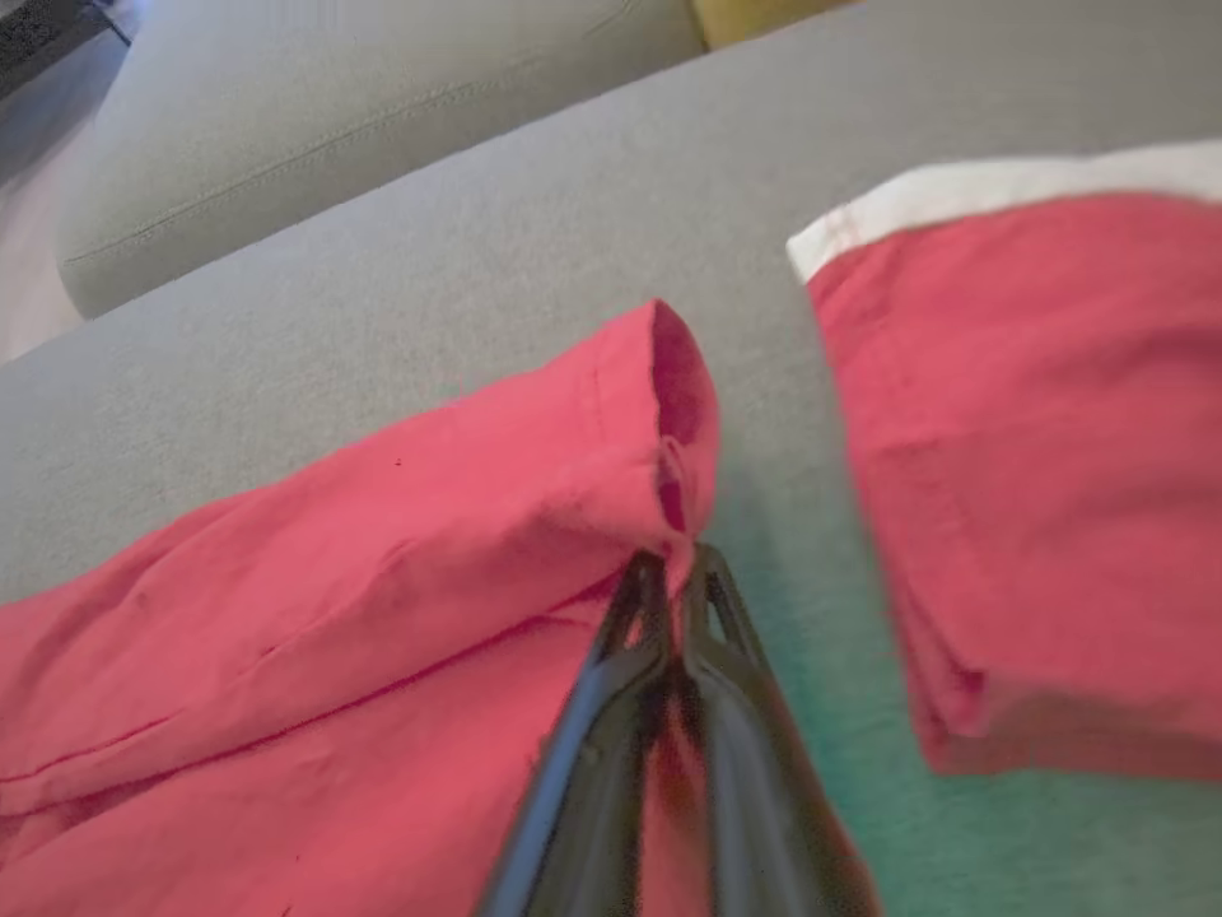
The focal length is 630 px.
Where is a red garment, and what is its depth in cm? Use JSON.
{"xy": [1157, 377], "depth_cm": 12.8}
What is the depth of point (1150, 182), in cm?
15.1
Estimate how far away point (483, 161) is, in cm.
30.1
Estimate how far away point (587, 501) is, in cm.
11.1
